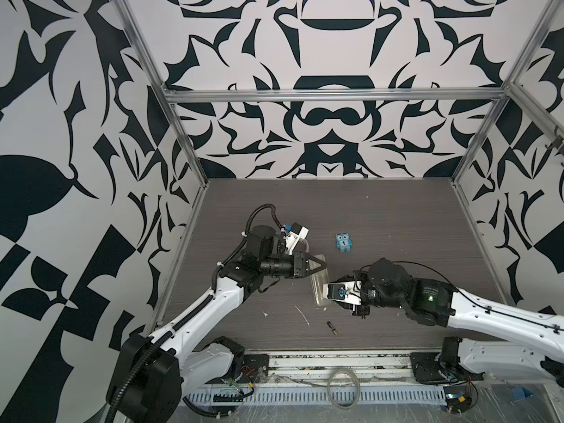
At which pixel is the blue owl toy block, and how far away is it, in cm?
(343, 241), 100.4 cm
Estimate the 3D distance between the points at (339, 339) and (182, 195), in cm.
83.5
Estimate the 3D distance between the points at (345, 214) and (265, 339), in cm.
55.4
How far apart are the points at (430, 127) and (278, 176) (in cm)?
68.9
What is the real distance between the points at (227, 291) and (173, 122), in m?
0.769
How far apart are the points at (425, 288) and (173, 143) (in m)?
1.019
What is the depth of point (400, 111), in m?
1.020
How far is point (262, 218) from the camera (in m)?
0.622
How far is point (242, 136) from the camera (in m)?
1.101
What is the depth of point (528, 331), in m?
0.444
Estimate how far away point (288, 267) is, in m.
0.677
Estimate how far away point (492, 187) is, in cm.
103.2
